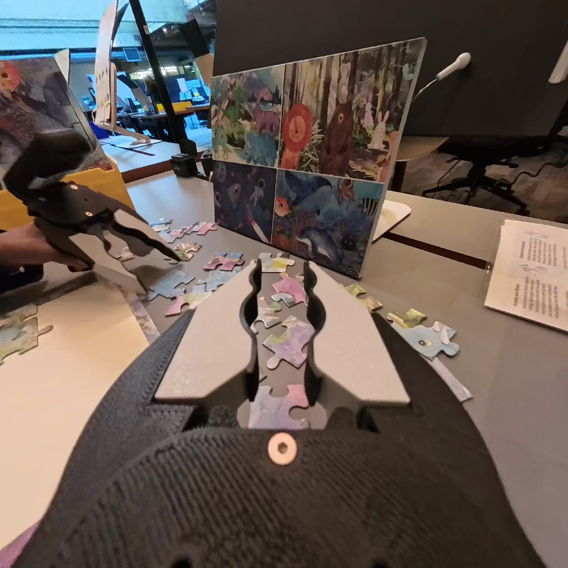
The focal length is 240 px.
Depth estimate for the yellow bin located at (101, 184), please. I'd estimate 48.9 centimetres.
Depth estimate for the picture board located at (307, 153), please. I'd estimate 29.1 centimetres.
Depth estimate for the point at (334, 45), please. I'd estimate 26.6 centimetres.
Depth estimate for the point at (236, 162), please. I'd estimate 37.5 centimetres.
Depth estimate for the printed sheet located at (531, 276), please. I'd estimate 26.7 centimetres.
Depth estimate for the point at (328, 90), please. I'd estimate 25.4 centimetres.
